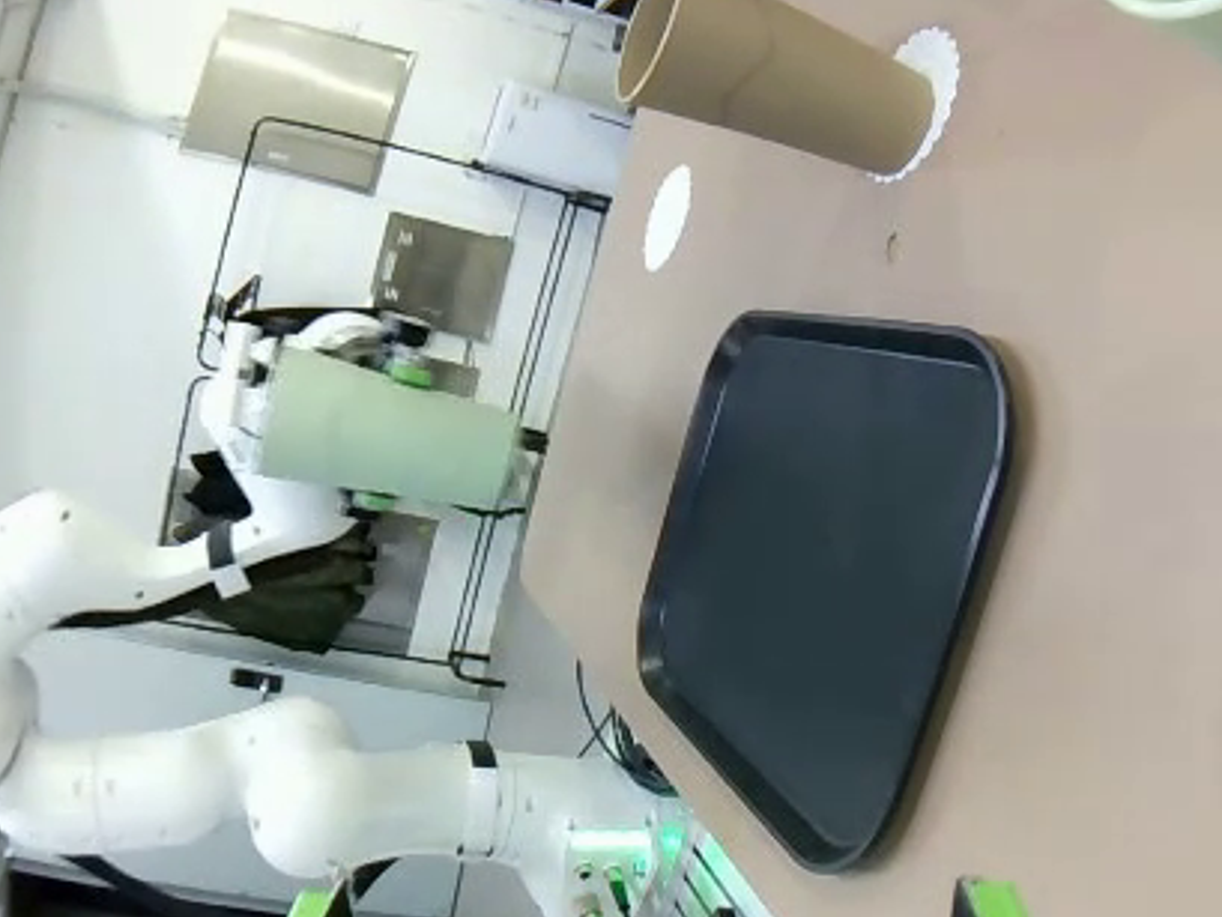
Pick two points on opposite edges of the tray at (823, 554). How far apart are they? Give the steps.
Physical span ≈ 26.5 cm
Edge pixels: (754, 810), (886, 323)
Apparent span = sqrt((886 - 754)^2 + (810 - 323)^2) = 505 px
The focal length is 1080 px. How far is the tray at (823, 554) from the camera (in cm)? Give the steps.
Depth = focal length * physical span / apparent span = 1080 * 26.5 / 505 = 56.7 cm
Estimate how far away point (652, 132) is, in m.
0.992
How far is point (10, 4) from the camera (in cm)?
319.9
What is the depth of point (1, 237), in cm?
360.2
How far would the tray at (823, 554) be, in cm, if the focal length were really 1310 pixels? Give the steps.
Depth = focal length * physical span / apparent span = 1310 * 26.5 / 505 = 68.7 cm
